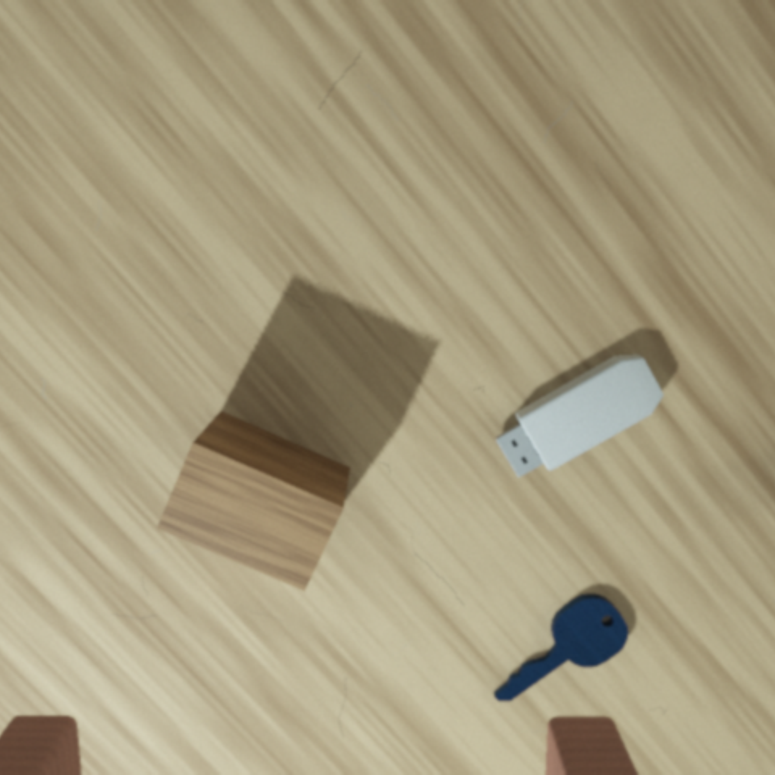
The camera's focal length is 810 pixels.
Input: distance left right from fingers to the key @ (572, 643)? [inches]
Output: right by 2.8 inches
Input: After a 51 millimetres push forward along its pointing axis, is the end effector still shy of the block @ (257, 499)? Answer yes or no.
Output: yes
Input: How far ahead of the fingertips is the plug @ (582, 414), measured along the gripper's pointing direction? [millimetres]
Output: 134 millimetres
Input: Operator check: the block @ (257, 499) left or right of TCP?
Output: left
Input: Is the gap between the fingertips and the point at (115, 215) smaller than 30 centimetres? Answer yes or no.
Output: yes
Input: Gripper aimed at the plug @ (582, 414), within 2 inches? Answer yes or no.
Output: no
